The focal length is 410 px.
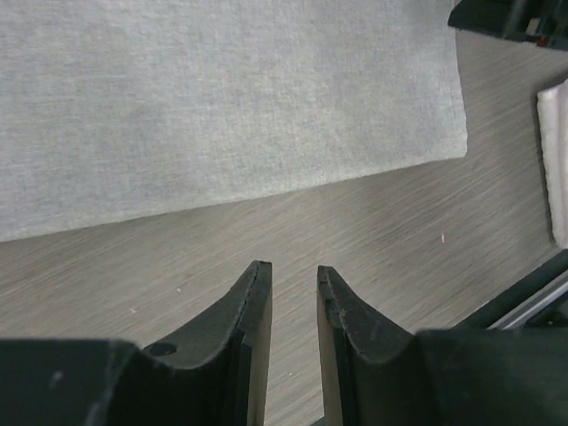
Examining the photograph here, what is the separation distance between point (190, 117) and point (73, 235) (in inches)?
4.45

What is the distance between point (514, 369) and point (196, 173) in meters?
0.282

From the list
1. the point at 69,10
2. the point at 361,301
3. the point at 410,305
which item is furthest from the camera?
the point at 410,305

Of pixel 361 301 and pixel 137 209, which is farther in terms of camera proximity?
pixel 137 209

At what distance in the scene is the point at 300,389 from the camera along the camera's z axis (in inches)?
14.05

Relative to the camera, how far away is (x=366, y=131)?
0.349 m

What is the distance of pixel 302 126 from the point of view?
0.327 meters

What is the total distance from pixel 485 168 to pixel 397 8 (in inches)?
6.94

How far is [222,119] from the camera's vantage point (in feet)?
0.991

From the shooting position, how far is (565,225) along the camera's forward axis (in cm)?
43.3

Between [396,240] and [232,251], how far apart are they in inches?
6.06

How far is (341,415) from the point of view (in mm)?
71

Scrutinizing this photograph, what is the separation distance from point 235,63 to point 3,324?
23.6cm

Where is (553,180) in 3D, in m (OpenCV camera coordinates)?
(0.291, -0.035, 0.426)

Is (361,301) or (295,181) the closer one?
(361,301)

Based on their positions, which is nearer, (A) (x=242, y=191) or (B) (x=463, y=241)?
(A) (x=242, y=191)

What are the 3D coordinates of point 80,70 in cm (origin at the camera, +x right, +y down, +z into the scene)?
(-13.1, -9.2, 26.9)

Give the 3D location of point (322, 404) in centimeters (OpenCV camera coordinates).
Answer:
(3.5, 17.5, 36.7)

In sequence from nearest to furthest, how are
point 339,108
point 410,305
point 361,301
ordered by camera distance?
point 361,301 < point 339,108 < point 410,305

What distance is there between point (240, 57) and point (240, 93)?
0.083 ft

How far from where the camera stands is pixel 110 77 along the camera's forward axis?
0.275 metres

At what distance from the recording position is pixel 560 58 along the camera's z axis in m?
0.422

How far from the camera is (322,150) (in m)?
0.335
